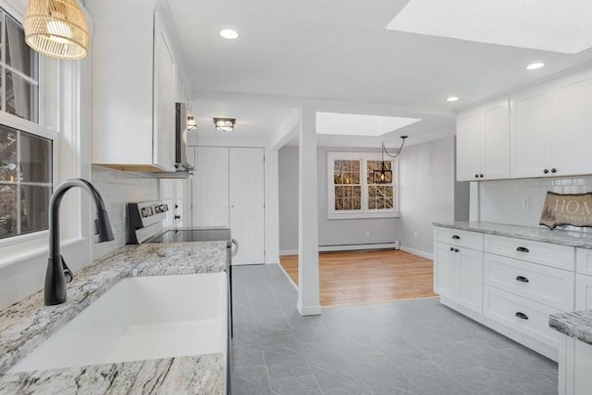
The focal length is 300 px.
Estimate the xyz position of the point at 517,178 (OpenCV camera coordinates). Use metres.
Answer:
(2.11, -0.18, 2.93)

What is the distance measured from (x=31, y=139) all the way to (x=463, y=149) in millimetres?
3808

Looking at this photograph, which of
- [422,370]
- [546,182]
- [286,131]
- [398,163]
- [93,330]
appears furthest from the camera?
[398,163]

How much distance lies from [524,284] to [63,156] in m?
3.21

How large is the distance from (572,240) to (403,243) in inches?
170

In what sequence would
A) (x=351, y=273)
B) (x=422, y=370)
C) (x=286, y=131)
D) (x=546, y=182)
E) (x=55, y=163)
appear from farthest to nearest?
(x=351, y=273) > (x=286, y=131) > (x=546, y=182) > (x=422, y=370) > (x=55, y=163)

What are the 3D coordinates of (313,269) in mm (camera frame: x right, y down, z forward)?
(174, 744, 3137)

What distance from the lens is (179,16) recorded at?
1684 mm

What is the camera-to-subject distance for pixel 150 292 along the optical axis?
1.28m

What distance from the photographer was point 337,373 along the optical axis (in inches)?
83.0

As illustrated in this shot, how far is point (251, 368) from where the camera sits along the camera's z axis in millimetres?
2161

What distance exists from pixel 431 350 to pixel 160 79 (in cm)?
270

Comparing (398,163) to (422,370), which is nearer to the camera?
(422,370)

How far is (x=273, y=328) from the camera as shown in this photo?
281 centimetres

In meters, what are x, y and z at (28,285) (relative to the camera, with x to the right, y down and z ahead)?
(-0.88, 0.29, 0.97)

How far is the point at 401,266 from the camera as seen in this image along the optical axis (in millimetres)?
5143

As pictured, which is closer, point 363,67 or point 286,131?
point 363,67

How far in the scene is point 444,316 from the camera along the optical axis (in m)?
3.09

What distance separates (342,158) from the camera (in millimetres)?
6441

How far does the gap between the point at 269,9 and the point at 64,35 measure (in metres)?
1.08

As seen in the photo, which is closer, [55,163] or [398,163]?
[55,163]

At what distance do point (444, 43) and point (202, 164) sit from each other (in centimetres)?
408

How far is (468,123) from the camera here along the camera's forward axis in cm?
347
